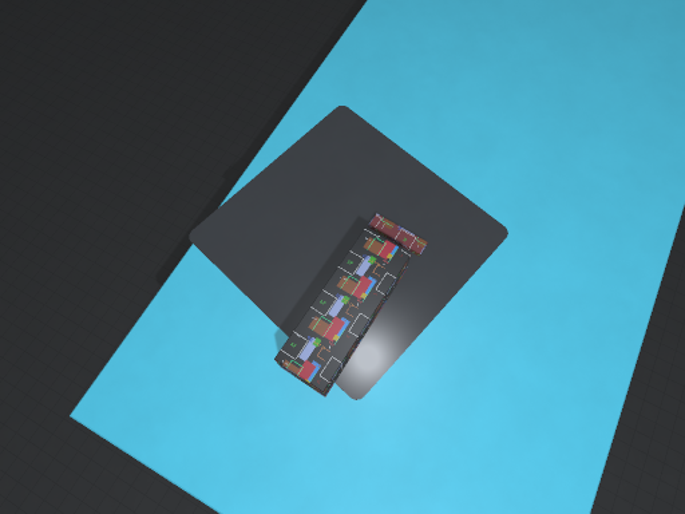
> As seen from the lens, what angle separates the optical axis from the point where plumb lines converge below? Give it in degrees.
about 22 degrees
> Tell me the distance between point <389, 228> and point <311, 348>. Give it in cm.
about 19.4 cm
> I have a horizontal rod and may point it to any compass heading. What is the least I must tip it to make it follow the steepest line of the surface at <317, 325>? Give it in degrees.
about 0 degrees
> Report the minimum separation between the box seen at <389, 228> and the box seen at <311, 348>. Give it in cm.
about 2.5 cm
